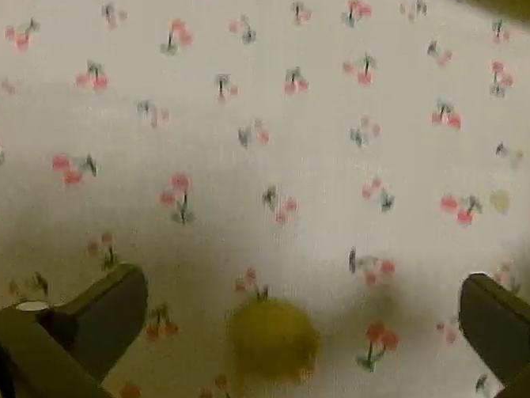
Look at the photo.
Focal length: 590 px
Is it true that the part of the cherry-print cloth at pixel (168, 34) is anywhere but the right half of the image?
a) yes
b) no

a)

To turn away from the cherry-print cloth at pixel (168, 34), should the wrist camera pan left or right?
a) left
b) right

b)

